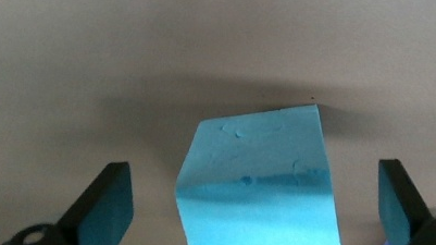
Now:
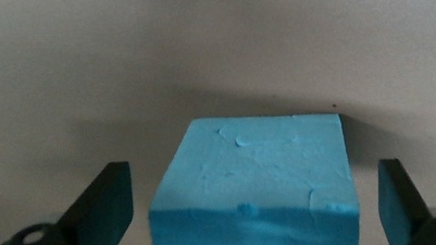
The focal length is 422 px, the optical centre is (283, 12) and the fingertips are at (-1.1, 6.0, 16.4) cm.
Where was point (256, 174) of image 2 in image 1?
[253, 155]
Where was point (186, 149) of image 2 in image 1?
[198, 143]
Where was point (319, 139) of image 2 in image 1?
[301, 126]
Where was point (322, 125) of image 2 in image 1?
[303, 115]
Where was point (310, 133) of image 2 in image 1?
[294, 122]
